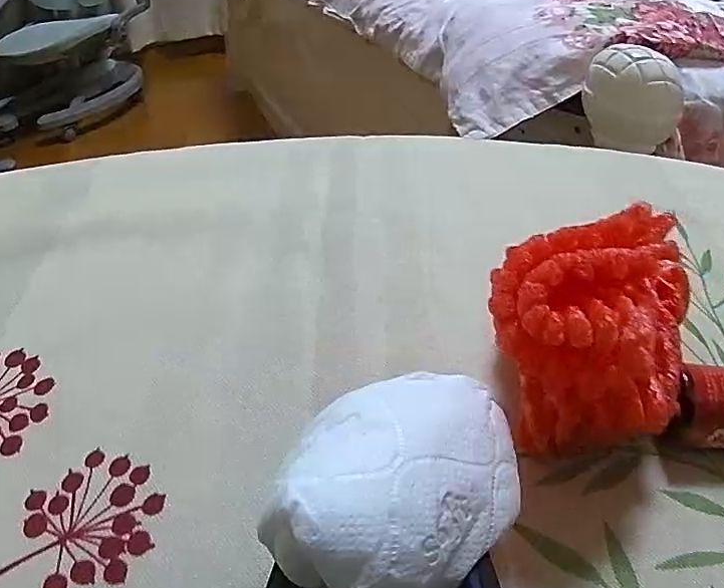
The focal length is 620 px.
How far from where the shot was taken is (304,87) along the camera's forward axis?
1387mm

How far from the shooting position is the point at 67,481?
147 millimetres

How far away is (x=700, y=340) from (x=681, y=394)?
2.33 inches

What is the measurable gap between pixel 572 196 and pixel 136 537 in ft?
0.733

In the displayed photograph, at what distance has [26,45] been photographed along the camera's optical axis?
1781 millimetres

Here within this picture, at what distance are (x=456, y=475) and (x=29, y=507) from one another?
115 mm

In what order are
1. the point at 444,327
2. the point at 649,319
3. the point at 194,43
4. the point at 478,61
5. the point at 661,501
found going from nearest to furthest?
the point at 649,319
the point at 661,501
the point at 444,327
the point at 478,61
the point at 194,43

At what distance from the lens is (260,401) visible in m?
0.169

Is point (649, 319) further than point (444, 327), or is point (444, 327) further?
point (444, 327)

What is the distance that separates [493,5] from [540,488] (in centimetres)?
59.9

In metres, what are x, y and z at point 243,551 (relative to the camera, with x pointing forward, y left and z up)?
(0.132, 0.028, -0.058)

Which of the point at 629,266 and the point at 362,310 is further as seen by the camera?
the point at 362,310

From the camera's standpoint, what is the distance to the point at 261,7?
1584 mm

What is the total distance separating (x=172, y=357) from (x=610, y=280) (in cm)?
12.7

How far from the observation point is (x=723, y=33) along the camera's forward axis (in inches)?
25.17

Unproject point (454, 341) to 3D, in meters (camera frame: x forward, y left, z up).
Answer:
(0.188, -0.028, -0.014)

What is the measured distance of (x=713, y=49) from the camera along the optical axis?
0.579 metres

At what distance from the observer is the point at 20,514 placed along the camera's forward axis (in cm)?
13.8

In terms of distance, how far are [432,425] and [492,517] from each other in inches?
0.74

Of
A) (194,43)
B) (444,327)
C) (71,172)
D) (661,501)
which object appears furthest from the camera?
(194,43)

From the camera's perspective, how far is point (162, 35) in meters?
2.508

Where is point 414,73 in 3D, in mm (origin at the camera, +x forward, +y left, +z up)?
(674, -56, 252)

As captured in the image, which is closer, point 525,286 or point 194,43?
point 525,286
